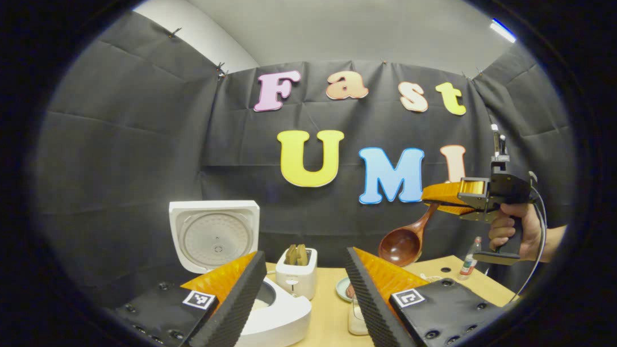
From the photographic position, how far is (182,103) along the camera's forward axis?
2.883 feet

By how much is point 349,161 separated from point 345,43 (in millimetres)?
2438

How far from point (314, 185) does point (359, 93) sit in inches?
27.97

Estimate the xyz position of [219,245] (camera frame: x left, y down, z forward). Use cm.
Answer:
(27.1, 25.1, 46.3)

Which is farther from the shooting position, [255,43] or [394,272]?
[255,43]

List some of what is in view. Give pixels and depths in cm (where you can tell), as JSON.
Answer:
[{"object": "wooden worktop", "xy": [330, 329]}, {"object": "open rice cooker", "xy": [267, 318]}, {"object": "bottle", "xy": [467, 262]}, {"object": "toaster", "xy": [296, 273], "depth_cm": 54.6}]

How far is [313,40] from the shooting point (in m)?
2.057

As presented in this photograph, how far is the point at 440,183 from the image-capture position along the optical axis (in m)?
0.835

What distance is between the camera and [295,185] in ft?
3.250

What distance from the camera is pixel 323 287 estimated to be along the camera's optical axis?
0.658m

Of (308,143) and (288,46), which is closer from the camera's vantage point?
(308,143)

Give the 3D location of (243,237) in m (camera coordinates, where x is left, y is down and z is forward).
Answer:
(0.206, 0.232, 0.517)

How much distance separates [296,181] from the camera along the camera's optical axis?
0.994m

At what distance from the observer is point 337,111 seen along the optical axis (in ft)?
3.358

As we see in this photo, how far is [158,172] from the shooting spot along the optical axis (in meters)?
0.739

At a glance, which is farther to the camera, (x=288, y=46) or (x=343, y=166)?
(x=288, y=46)

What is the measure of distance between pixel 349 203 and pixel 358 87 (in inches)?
32.29

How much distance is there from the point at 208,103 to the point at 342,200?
1205 millimetres
